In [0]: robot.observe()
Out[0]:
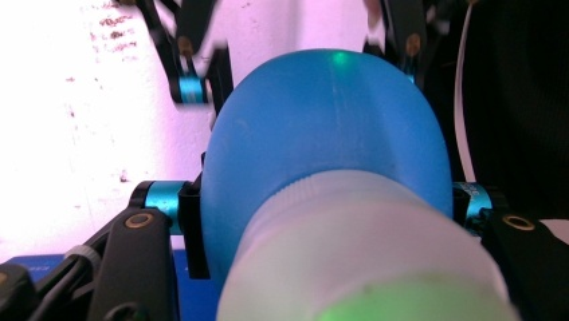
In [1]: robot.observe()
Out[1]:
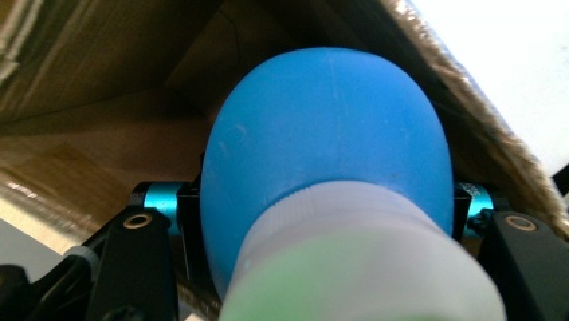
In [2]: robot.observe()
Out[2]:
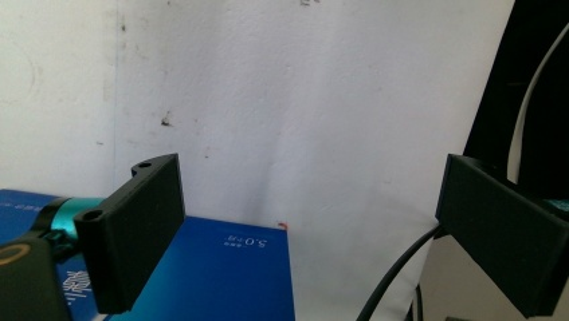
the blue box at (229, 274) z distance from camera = 19 centimetres
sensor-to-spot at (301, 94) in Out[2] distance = 23 centimetres
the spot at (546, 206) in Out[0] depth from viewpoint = 36 centimetres
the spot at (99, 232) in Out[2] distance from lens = 6 centimetres
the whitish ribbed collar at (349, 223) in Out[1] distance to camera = 6 centimetres
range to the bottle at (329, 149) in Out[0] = 8 centimetres
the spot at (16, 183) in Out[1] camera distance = 8 centimetres
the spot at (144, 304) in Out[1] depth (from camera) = 6 centimetres
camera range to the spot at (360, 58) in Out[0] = 9 centimetres
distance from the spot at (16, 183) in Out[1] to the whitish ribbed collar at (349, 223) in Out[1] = 9 centimetres
